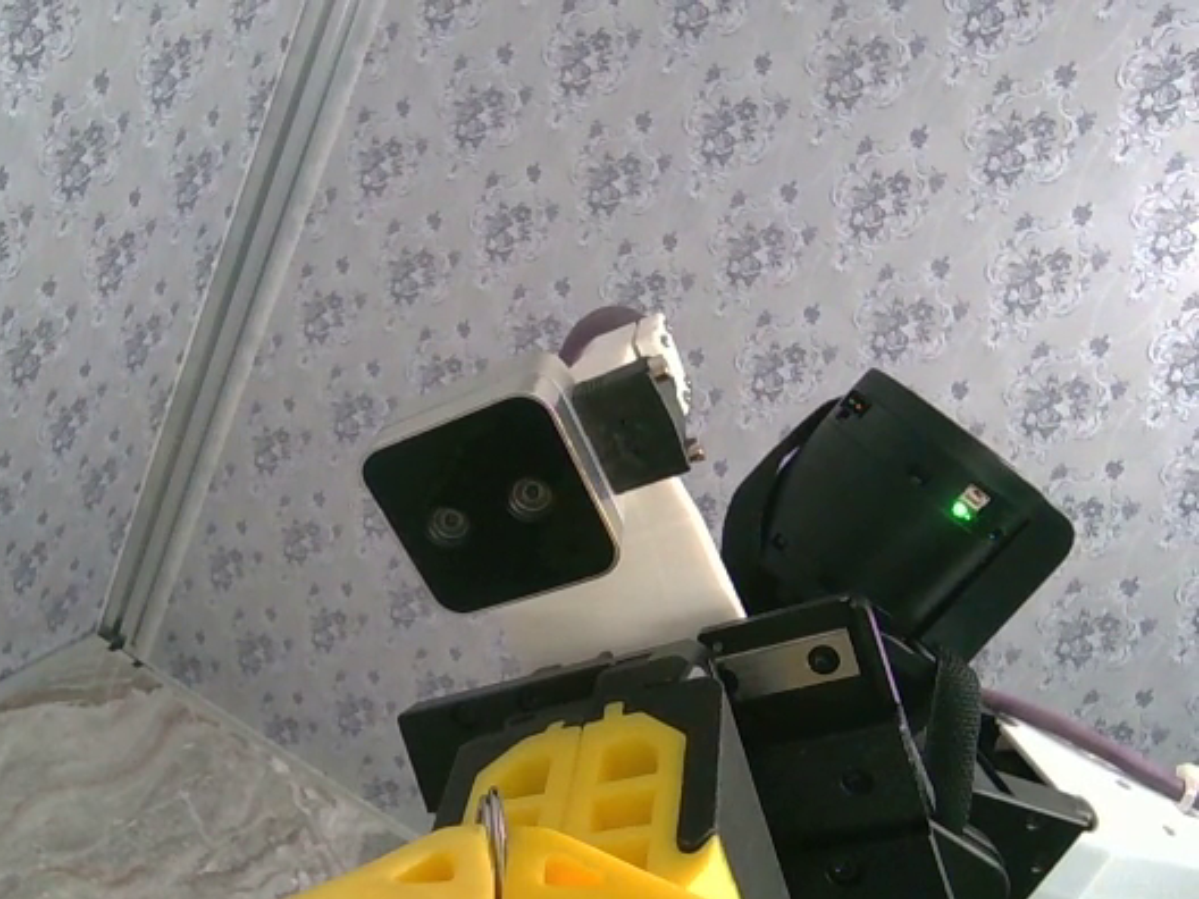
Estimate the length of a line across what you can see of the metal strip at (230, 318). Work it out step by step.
Real span ≈ 5.0 cm
Edges: (203, 309), (261, 330)
Span in the image = √((261 − 203)² + (330 − 309)²) = 62 px
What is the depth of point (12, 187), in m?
0.505
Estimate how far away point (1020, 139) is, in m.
0.574
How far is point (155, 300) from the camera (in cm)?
68.2
